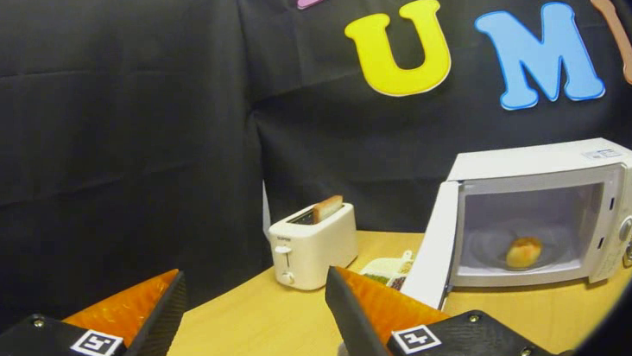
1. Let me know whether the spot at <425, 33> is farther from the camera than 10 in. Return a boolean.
True
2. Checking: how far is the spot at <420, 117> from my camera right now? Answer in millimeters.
Approx. 746 mm
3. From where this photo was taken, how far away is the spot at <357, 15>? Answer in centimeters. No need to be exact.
Approx. 76 cm
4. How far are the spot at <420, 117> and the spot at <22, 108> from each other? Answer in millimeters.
Approx. 1082 mm
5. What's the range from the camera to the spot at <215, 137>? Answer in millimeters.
Approx. 877 mm
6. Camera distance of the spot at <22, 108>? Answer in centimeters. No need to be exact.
Approx. 40 cm
